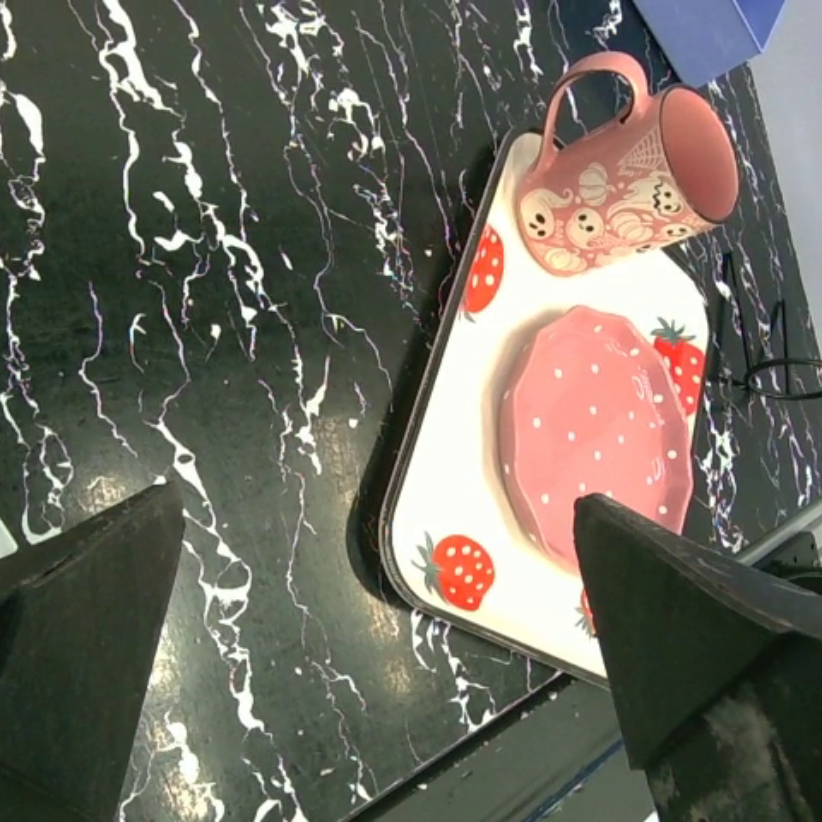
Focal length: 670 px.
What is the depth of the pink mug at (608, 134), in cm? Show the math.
True span ≈ 11.8 cm
Edge pixels: (584, 59), (645, 248)
Apparent span = √((645 − 584)² + (248 − 59)²) = 199 px
Depth = focal length × true span ÷ apparent span = 670 × 11.8 ÷ 199 = 39.7 cm
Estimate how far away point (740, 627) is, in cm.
8.1
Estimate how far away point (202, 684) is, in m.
0.309
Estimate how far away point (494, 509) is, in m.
0.421
